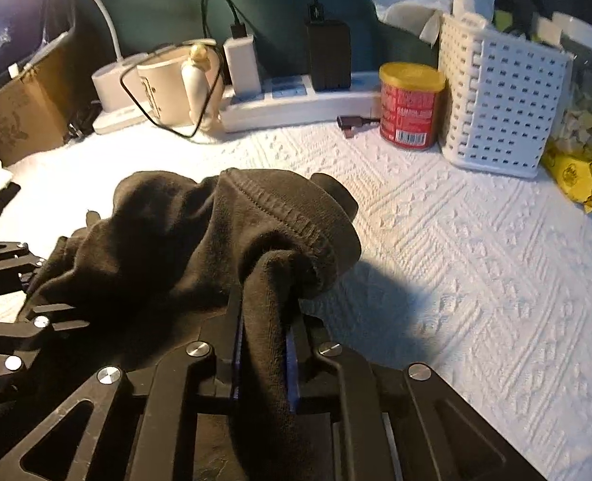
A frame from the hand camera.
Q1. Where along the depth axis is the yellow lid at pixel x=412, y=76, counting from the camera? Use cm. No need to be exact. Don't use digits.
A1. nineteen centimetres

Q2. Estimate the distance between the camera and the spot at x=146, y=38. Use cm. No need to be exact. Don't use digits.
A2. twenty-eight centimetres

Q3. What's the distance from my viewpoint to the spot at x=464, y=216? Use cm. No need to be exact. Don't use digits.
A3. eighteen centimetres

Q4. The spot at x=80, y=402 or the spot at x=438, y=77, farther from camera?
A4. the spot at x=438, y=77

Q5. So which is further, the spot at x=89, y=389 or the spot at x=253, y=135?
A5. the spot at x=253, y=135

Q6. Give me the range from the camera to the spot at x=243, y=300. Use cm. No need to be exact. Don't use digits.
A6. ten centimetres

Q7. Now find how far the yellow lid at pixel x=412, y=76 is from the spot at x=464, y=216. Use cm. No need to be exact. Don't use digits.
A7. twelve centimetres

